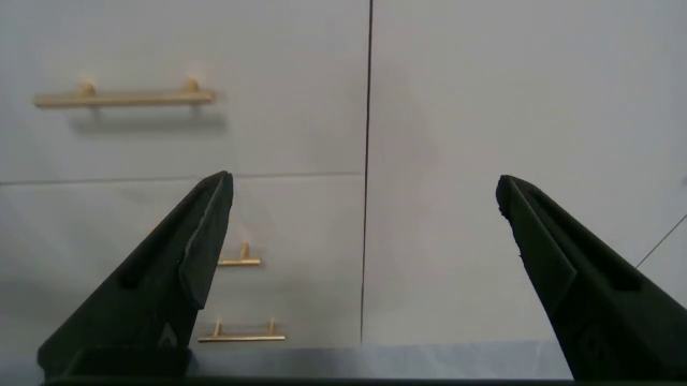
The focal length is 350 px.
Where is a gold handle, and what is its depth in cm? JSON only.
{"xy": [191, 95], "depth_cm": 26.6}
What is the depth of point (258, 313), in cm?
55.6
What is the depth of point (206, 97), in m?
0.266
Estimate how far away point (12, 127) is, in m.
0.291
